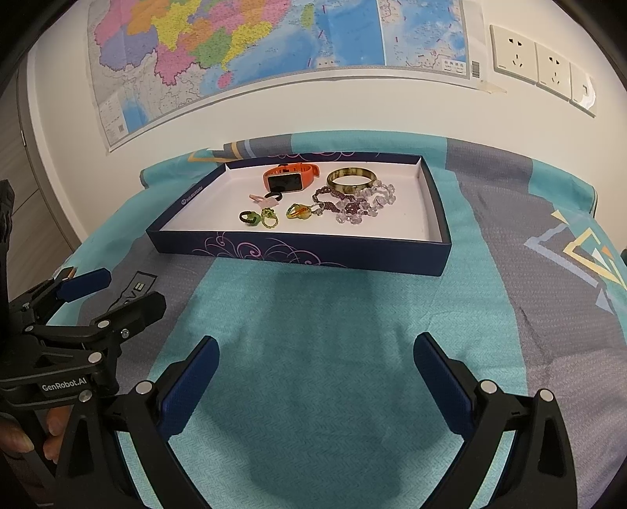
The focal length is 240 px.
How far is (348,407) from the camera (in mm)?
111

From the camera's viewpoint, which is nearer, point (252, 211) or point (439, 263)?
point (439, 263)

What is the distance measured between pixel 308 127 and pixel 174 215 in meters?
0.259

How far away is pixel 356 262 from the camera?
0.176 m

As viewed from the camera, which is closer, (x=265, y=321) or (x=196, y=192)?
(x=265, y=321)

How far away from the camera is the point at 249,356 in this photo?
0.141 metres

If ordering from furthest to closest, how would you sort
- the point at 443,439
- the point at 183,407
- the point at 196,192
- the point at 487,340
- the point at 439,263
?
the point at 196,192 → the point at 439,263 → the point at 487,340 → the point at 443,439 → the point at 183,407

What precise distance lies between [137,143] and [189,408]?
27.07 inches

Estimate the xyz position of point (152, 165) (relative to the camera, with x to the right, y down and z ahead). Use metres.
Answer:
(-0.431, -0.281, 0.483)

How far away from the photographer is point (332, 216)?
0.236 metres

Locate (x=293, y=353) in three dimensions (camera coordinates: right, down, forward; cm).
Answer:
(-1.3, 5.0, 14.0)

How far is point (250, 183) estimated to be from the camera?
32.4 centimetres

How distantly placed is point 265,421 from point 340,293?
0.099 metres

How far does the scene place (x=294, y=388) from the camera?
0.405 feet

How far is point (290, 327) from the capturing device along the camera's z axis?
0.154 m

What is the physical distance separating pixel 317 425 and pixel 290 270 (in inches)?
4.66

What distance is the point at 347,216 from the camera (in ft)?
0.744
